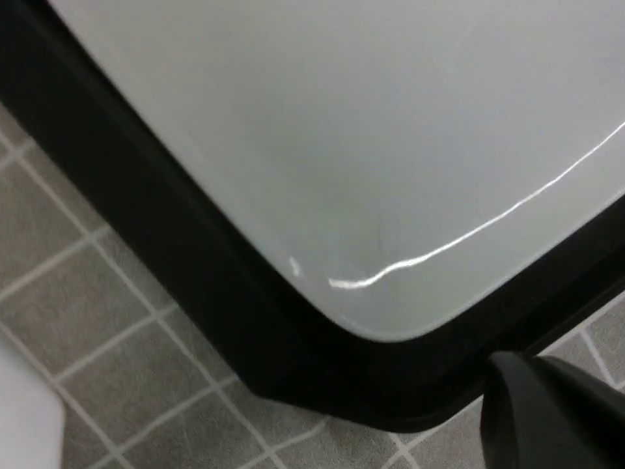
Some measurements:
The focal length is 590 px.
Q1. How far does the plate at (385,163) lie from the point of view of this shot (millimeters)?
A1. 218 millimeters

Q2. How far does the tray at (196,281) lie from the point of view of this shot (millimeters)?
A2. 198 millimeters

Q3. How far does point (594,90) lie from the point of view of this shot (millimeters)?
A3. 228 millimeters

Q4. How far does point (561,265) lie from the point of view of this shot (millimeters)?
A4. 254 millimeters

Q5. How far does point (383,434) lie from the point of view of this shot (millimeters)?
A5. 255 millimeters

